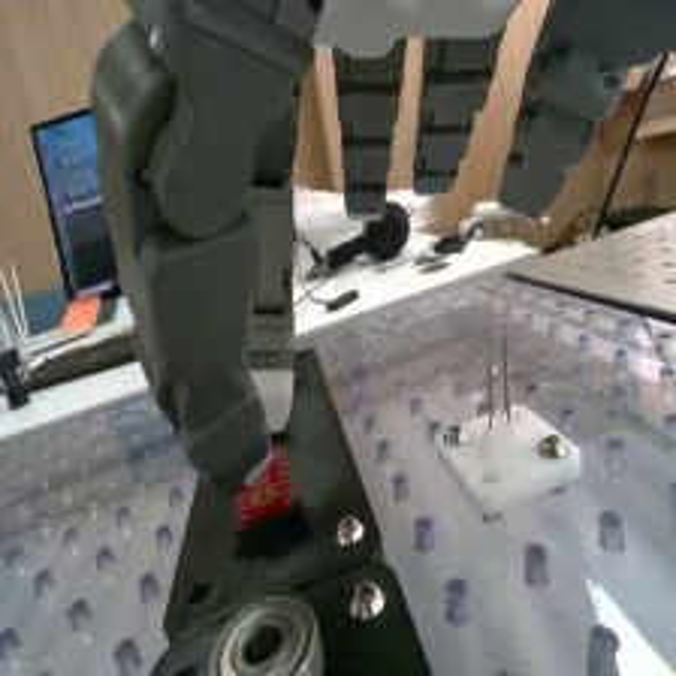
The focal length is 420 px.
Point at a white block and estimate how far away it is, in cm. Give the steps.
Pixel: (511, 475)
Edges: (455, 477), (559, 435)
Span in the image = sqrt((559 - 455)^2 + (477 - 435)^2) = 112 px
True span: about 3.8 cm
Distance from the camera = focal length * true span / span in the image = 420 * 3.8 / 112 = 14.2 cm
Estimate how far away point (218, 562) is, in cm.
13.9
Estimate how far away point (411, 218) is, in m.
1.074
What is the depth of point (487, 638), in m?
0.104
